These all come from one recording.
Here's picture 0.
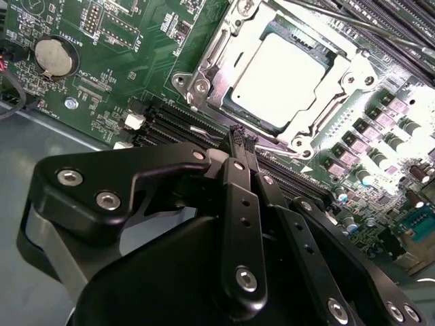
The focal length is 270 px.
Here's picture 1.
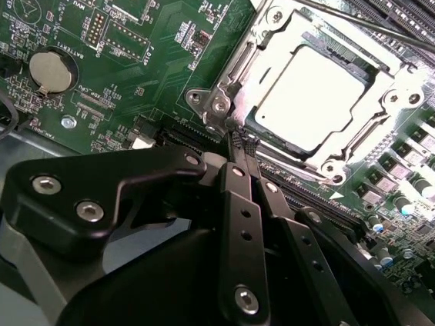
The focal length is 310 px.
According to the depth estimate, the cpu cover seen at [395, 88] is 6 inches from the camera.
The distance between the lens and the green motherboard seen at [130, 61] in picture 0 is 6 inches.
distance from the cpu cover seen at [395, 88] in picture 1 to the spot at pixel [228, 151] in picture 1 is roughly 3 inches
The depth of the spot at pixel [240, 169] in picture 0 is 5 inches.
